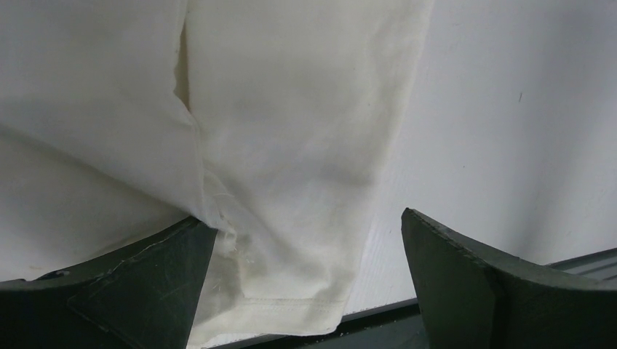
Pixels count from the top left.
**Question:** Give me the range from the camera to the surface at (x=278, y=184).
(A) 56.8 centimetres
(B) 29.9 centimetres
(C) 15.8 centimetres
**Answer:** (C)

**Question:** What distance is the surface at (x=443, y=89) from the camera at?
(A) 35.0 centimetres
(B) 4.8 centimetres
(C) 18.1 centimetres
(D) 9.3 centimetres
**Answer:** (C)

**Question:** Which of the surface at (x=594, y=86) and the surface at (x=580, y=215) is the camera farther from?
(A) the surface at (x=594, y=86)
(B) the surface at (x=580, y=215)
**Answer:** (B)

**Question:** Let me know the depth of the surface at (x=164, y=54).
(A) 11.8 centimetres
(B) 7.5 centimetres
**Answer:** (A)

